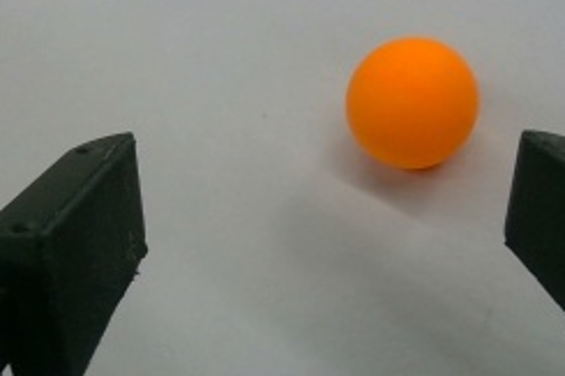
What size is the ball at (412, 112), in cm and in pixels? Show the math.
True size ≈ 4.1 cm
Edges: (412, 38), (412, 171)
Size in pixels = 171 − 38 = 133 px
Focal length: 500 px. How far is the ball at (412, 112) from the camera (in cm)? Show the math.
Depth = focal length × true size / size in pixels = 500 × 4.1 / 133 = 15.4 cm
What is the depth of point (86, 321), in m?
0.078
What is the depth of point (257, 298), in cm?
14.8
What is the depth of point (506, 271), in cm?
14.5
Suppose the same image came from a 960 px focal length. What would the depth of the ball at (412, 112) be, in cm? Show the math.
Depth = focal length × true size / size in pixels = 960 × 4.1 / 133 = 29.6 cm
